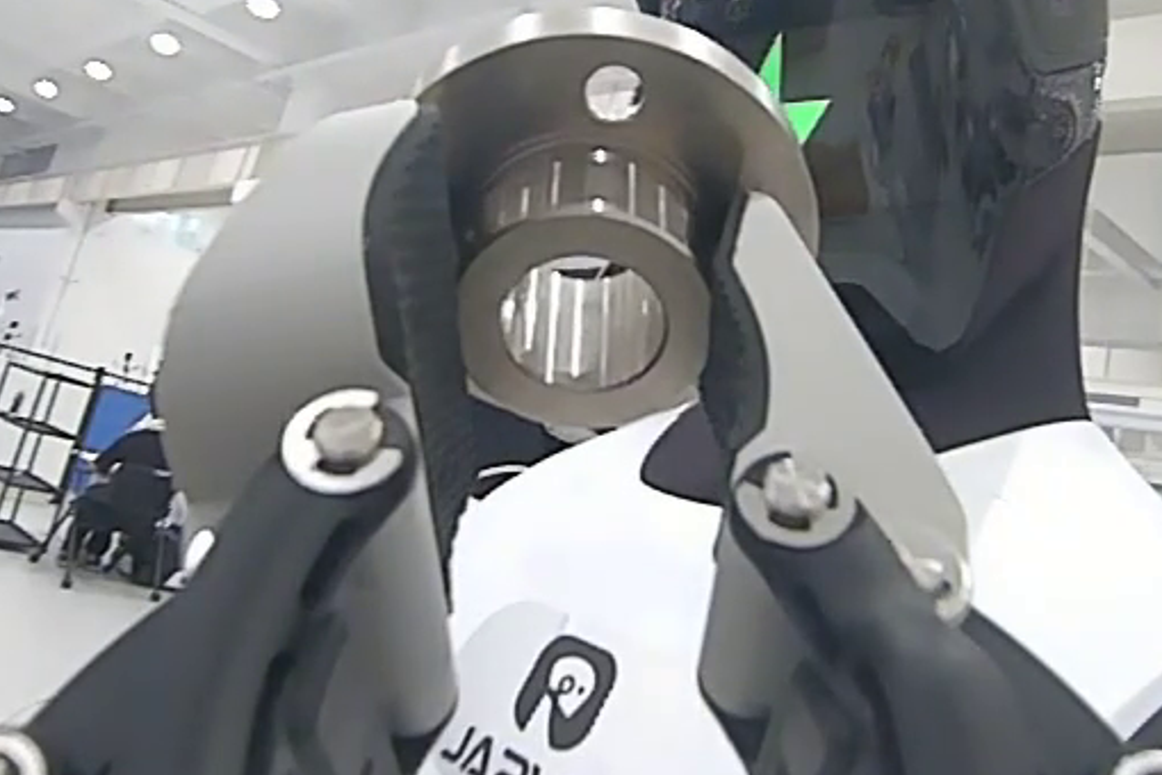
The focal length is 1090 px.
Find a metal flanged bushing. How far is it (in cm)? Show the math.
Position in the image: (600, 140)
Endpoints: (596, 11), (659, 412)
Span in pixels = sqrt((659 - 596)**2 + (412 - 11)**2) = 406 px
Physical span ~ 5.0 cm
Distance = focal length * physical span / span in pixels = 1090 * 5.0 / 406 = 13.4 cm
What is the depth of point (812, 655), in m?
0.083
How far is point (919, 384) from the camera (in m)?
0.397
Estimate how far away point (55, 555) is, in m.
5.257
